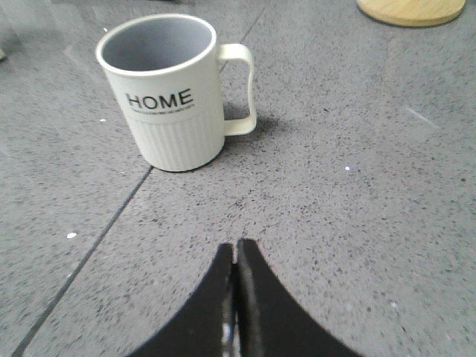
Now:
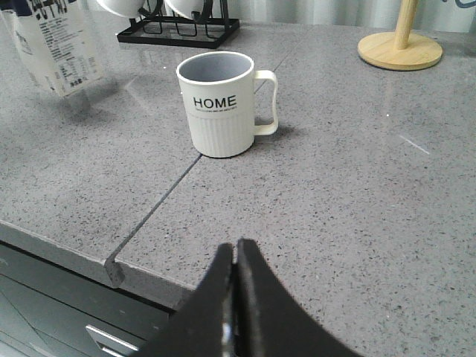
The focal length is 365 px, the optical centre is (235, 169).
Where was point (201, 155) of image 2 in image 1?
[151, 167]
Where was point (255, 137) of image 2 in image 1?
[226, 138]
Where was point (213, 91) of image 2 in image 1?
[155, 85]
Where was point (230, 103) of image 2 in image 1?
[183, 101]
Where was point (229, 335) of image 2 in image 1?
on the gripper
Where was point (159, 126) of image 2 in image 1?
[96, 120]
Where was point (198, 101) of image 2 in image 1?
[135, 99]
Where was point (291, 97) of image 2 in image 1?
[272, 70]
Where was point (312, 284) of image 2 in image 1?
out of view
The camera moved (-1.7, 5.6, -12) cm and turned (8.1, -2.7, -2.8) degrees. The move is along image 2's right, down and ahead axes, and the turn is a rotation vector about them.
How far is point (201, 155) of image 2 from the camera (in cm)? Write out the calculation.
Same point in image 1: (151, 167)
Lens distortion: small
With the camera's turn undone = (151, 167) rotated by (-8.1, 2.7, 2.8) degrees = (167, 215)
Shift in y = 215 - 155 = 60 px
Pixels from centre = 215 - 169 = 46 px
Depth = (focal length · move down - pixels from centre · move ahead) / shift = (365 · 5.6 - 46 · (-12)) / 60 = (2044 - (-552)) / 60 = 2596 / 60 = 43.3 cm
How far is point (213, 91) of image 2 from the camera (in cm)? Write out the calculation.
Same point in image 1: (155, 85)
Lens distortion: small
With the camera's turn undone = (155, 85) rotated by (-8.1, 2.7, 2.8) degrees = (177, 135)
Shift in y = 135 - 91 = 44 px
Pixels from centre = 135 - 169 = -34 px
Depth = (focal length · move down - pixels from centre · move ahead) / shift = (365 · 5.6 - (-34) · (-12)) / 44 = (2044 - 408) / 44 = 1636 / 44 = 37.2 cm
